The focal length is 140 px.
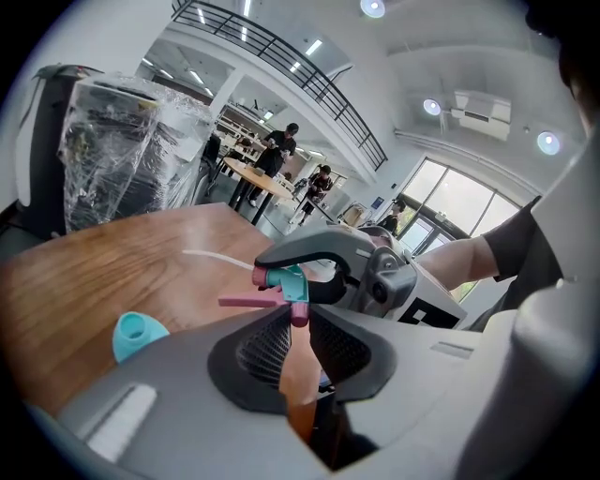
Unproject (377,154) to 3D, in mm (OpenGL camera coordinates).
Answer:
(2648, 2789, -4078)

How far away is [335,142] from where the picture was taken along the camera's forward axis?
336.9 cm

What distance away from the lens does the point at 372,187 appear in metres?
4.524

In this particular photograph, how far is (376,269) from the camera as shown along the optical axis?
0.351 feet

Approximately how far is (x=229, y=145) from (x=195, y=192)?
2.471 meters

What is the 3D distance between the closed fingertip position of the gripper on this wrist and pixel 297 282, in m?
0.021

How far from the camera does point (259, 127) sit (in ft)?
10.755

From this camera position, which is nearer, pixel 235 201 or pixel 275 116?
pixel 235 201

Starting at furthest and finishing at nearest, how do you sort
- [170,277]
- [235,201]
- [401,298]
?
[235,201] > [170,277] > [401,298]

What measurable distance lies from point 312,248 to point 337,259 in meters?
0.024

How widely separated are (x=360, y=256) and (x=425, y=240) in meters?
5.036

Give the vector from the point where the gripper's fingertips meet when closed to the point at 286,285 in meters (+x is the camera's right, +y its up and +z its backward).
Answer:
(-0.020, 0.009, -0.013)

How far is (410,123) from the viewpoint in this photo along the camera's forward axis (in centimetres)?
329.7

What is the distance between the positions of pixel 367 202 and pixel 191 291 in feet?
17.022

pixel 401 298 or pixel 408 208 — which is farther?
pixel 408 208

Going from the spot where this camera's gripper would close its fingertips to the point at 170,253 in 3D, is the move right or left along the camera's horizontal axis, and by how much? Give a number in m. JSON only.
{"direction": "left", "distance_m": 0.303}

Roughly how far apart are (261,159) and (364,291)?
232.4 centimetres

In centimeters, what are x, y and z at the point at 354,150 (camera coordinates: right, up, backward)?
(161.0, 249.5, -360.8)

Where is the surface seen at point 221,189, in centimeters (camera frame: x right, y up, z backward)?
(-135.6, 80.7, -222.9)

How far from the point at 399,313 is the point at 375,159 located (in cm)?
552.2

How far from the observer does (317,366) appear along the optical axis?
0.259 m

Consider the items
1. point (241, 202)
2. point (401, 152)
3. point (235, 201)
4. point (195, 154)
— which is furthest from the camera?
point (401, 152)

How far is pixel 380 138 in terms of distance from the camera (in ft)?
12.108

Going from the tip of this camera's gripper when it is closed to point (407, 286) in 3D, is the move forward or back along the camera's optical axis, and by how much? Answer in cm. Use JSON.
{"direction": "back", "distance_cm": 1.9}

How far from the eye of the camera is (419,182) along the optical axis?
3.646m

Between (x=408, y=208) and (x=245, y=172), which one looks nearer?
(x=245, y=172)

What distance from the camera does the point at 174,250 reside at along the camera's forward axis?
27.1 cm
